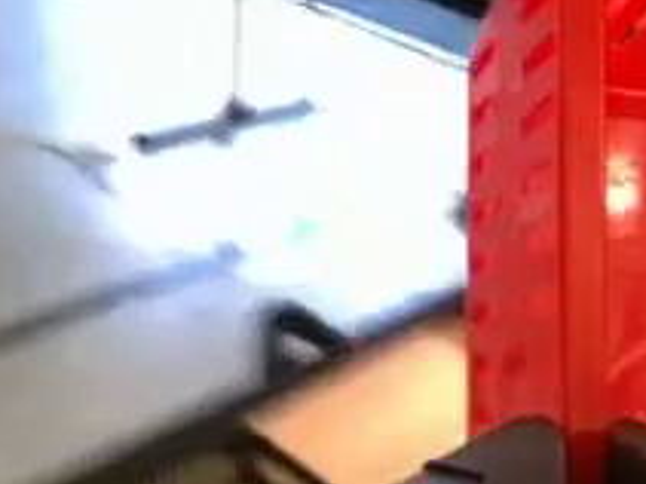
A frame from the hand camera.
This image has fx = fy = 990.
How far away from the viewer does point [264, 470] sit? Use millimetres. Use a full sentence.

Point [264, 470] lies at roughly 706 millimetres from the camera.

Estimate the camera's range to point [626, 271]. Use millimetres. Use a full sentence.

From the viewpoint of this photo, point [626, 271] is 183 millimetres away.

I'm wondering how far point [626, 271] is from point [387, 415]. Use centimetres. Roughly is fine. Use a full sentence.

The real-world distance between point [387, 415] and point [626, 271] is approximately 61 centimetres.

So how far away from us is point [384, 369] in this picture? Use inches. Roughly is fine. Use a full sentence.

Point [384, 369] has a depth from the camera of 33 inches.

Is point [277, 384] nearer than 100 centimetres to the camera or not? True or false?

true

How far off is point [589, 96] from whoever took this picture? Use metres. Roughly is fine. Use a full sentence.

In camera coordinates, point [589, 96] has a depth of 0.10 metres.

